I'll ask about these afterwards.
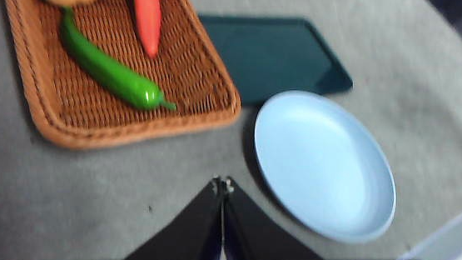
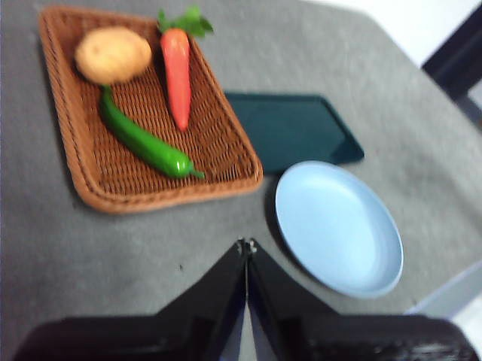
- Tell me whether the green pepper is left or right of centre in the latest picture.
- Left.
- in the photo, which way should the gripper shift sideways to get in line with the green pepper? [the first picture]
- Left.
